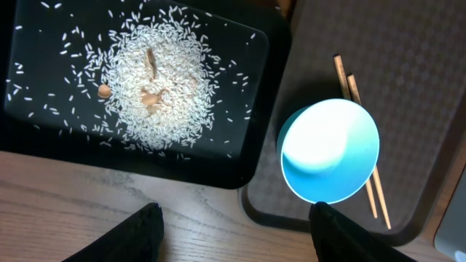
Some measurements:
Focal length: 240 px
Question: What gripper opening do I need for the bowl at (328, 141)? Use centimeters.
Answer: approximately 11.6 cm

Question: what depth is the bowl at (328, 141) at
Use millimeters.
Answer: approximately 304 mm

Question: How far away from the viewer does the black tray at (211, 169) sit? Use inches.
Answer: approximately 11.2 in

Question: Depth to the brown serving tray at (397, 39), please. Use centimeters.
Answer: approximately 30.2 cm

